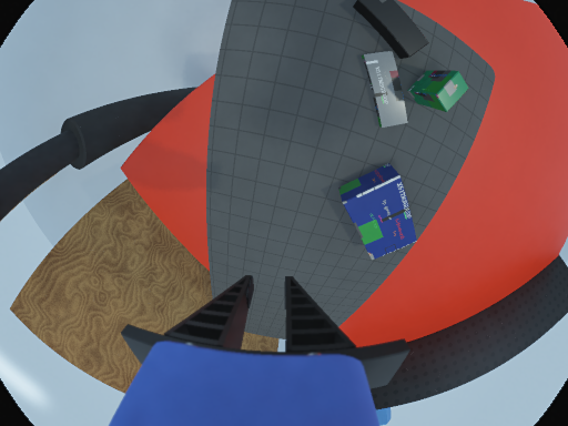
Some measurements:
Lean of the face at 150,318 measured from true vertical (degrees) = 0 deg
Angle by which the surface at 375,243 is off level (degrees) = 0 deg
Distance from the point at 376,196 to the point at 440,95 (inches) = 4.4 inches
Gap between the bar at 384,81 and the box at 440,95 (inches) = 0.3 inches
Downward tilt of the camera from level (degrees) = 54 deg
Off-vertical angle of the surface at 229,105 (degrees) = 90 deg
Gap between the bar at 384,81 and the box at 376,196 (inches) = 1.6 inches
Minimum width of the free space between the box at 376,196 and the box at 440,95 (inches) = 2.8 inches
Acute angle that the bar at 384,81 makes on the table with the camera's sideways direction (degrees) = 70 deg
